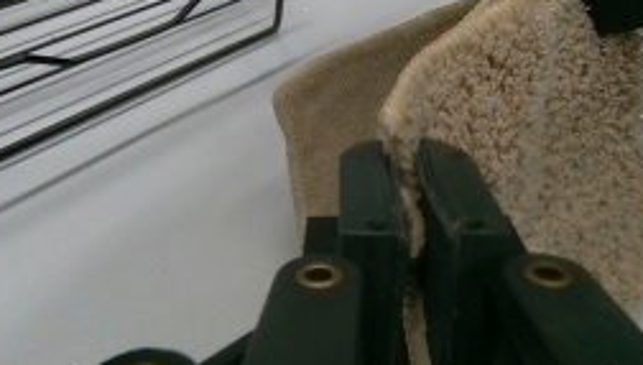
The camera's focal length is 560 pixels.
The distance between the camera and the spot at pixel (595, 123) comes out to 160mm.
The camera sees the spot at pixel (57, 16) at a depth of 307mm.
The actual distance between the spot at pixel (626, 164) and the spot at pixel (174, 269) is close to 165mm.
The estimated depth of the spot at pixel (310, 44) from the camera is 314mm.
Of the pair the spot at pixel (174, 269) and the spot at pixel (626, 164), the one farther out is the spot at pixel (174, 269).
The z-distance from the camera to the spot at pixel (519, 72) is 133mm.
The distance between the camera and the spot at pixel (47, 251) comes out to 218mm.
